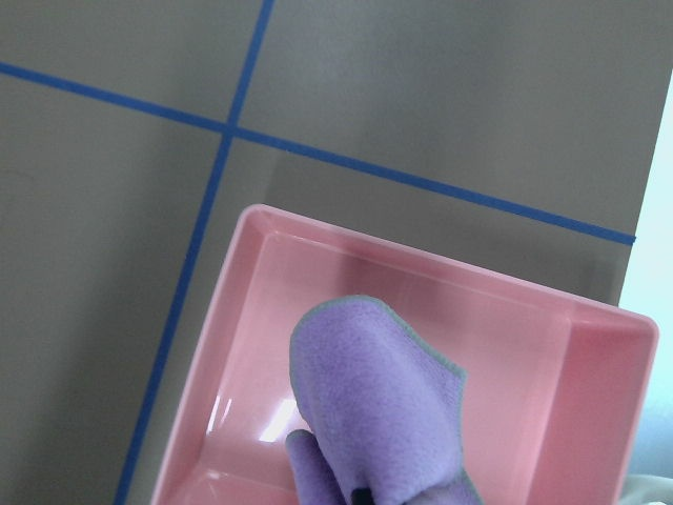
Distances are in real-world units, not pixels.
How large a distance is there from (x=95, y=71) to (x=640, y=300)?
1.812ft

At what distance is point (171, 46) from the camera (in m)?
0.448

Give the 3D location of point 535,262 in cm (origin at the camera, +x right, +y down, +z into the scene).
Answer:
(18.6, 1.1, 45.8)

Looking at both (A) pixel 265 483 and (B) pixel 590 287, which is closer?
(A) pixel 265 483

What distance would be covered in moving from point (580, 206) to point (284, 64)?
31.0 centimetres

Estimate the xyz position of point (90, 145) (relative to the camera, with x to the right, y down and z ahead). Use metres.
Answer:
(-0.223, -0.095, 0.439)

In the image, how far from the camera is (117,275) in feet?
1.430

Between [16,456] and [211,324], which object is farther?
[16,456]

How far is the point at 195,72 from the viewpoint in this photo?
44.8 cm

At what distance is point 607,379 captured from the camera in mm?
399

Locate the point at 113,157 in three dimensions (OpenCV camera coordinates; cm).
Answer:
(-20.3, -8.5, 44.0)

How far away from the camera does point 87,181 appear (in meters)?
0.438

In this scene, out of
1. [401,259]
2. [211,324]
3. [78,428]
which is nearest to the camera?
[211,324]

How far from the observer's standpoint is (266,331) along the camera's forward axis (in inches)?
17.18

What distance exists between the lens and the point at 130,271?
43.6 cm

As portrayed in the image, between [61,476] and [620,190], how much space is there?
0.576 m

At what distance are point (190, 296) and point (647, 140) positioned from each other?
45.8 centimetres

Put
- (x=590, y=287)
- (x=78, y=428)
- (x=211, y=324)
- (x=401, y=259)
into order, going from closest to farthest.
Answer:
(x=211, y=324)
(x=401, y=259)
(x=78, y=428)
(x=590, y=287)

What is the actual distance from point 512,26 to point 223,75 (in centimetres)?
28.0

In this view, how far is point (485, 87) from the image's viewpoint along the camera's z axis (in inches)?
18.22

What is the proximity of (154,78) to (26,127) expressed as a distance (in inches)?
4.80

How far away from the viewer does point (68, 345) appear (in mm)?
431
